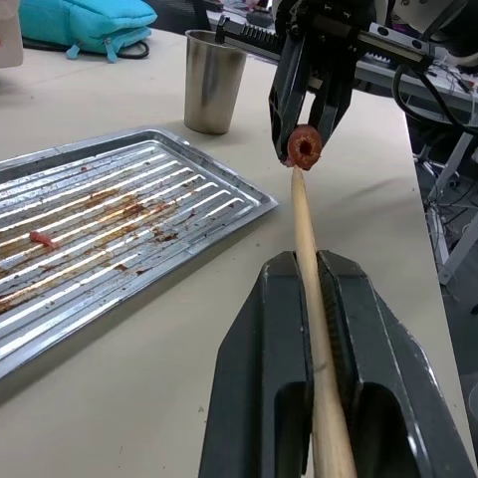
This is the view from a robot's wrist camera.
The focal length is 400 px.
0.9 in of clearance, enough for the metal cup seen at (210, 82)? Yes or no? No
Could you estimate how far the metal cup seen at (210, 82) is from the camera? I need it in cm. 37.8 cm
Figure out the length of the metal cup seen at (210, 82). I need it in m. 0.091 m
